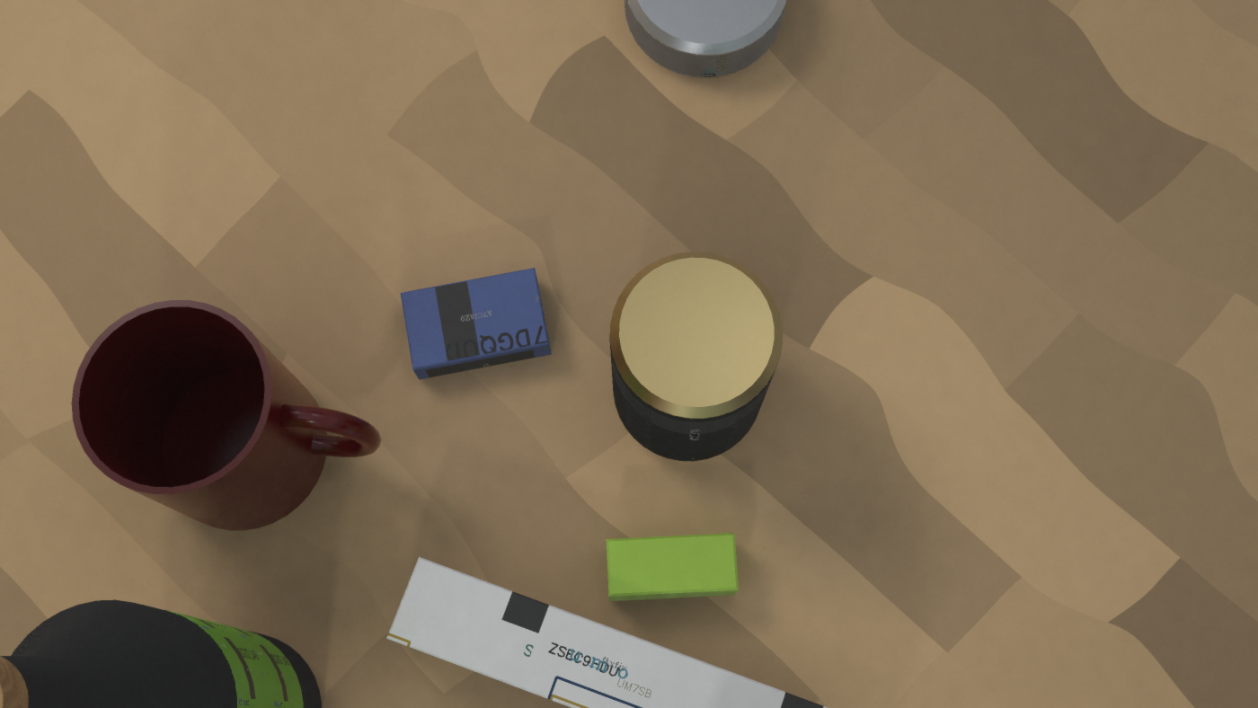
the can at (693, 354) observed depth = 61.0 cm
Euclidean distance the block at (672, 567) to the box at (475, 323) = 15.3 cm
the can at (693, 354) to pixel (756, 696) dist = 15.7 cm
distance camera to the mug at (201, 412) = 71.3 cm
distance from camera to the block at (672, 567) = 66.9 cm
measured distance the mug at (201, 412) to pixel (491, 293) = 15.6 cm
